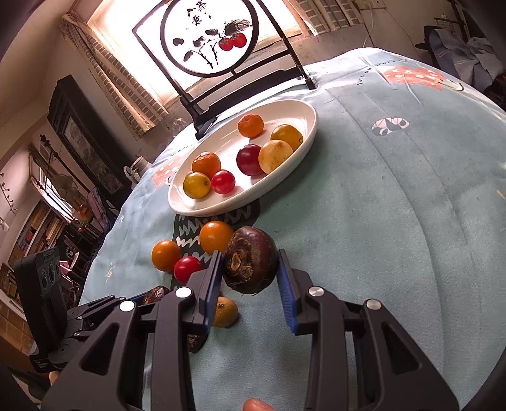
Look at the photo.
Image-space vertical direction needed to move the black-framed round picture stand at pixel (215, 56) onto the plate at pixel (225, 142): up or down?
Down
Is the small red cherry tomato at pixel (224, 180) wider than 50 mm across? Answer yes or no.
No
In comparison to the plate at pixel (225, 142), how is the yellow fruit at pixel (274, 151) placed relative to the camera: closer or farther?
Closer
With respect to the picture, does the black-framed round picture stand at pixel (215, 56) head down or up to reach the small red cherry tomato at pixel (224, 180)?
Down
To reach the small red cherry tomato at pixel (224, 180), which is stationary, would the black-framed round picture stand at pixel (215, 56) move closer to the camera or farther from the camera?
Closer
